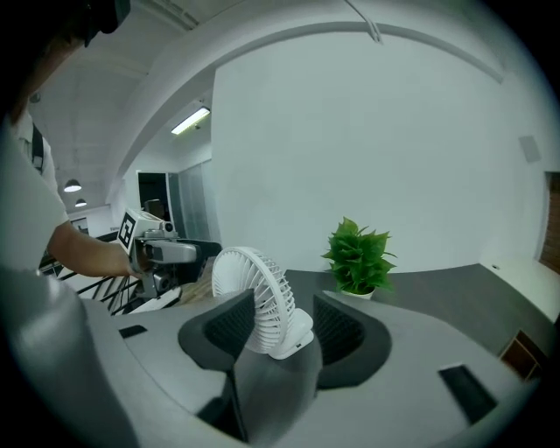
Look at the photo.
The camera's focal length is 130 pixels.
Input: At what distance from the camera does the fan near column 258, row 294 appear (inches)? Answer in a sentence.
Output: The depth of the fan near column 258, row 294 is 5.6 inches.
Input: Let me know the depth of the surface at column 323, row 269. Measure in inches. Answer in a sentence.
Output: The surface at column 323, row 269 appears at a camera distance of 24.5 inches.
Input: Tell me the distance between the camera and the surface at column 281, row 259. Measure in inches. Answer in a sentence.
Output: In this image, the depth of the surface at column 281, row 259 is roughly 27.0 inches.
Input: how far away is the surface at column 207, row 276 from the camera in this shot
Measure in inches. Answer in a sentence.
Output: Seen from the camera, the surface at column 207, row 276 lies at a depth of 80.6 inches.
Input: What's the depth to the surface at column 359, row 127 (inches)? Answer in a sentence.
Output: The z-distance from the camera to the surface at column 359, row 127 is 17.0 inches.
